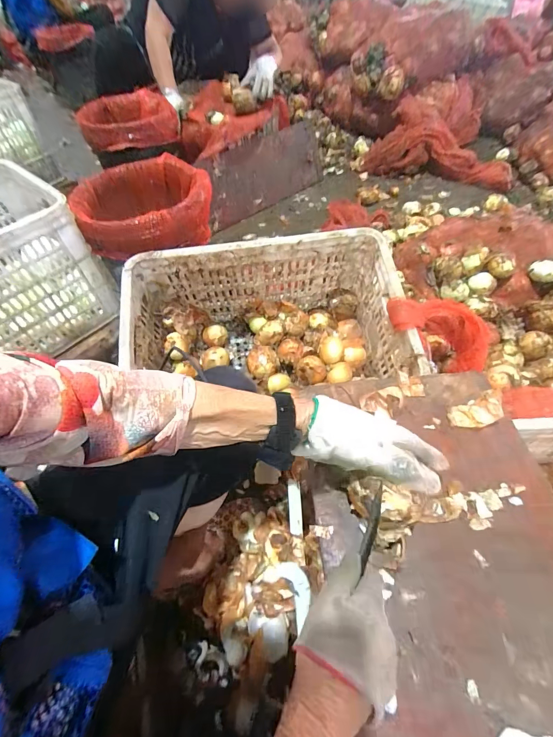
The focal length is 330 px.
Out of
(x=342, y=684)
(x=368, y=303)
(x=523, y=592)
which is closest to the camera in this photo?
(x=342, y=684)

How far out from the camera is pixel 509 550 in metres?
0.374

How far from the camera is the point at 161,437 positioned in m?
0.310

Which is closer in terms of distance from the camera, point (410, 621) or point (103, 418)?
point (103, 418)

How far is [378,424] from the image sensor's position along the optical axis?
1.178 ft

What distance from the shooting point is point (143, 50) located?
4.847 feet

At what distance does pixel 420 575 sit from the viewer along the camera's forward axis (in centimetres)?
36.3

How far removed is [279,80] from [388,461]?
7.549 feet

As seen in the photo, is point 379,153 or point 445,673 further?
point 379,153

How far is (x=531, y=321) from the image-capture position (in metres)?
0.828

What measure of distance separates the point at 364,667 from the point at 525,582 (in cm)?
23.4

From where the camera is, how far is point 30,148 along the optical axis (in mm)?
1146

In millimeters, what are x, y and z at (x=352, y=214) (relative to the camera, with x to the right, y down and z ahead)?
(270, -548, 1162)

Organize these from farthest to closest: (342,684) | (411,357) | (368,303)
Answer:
(368,303), (411,357), (342,684)

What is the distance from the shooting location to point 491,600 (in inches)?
13.73

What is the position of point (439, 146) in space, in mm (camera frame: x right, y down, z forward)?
(706, -960, 1407)

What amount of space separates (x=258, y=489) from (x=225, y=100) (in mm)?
1489

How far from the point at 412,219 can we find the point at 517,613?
121.3cm

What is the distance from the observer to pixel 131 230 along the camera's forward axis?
0.697 m

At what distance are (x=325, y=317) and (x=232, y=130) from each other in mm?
872

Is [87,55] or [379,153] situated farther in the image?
[87,55]

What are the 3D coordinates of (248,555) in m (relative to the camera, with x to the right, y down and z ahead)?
(-0.052, 0.350, 0.610)
